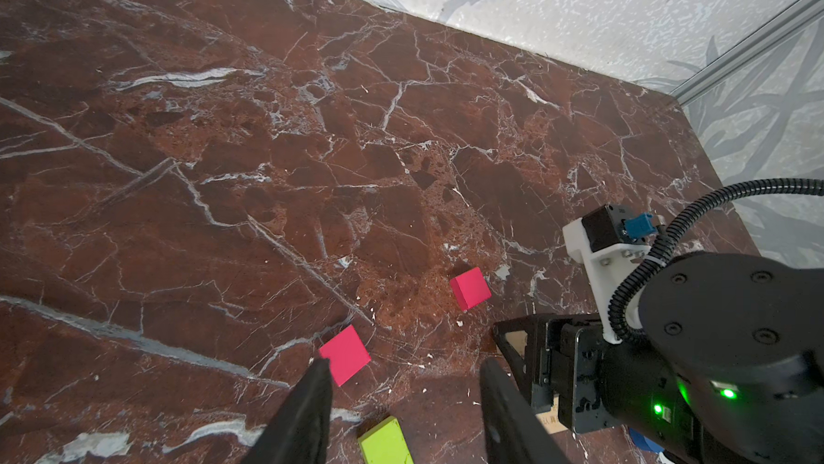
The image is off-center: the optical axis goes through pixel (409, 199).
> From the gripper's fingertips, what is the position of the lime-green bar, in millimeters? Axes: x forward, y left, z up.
(132, 17, -118)
